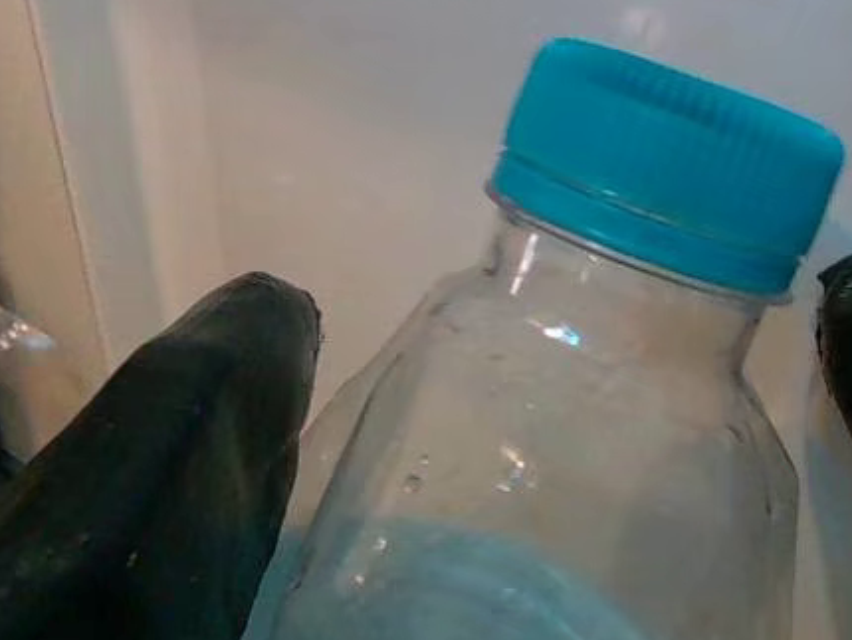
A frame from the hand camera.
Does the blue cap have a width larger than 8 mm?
Yes.

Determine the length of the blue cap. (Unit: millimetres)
~33 mm.

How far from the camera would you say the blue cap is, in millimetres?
~74 mm.

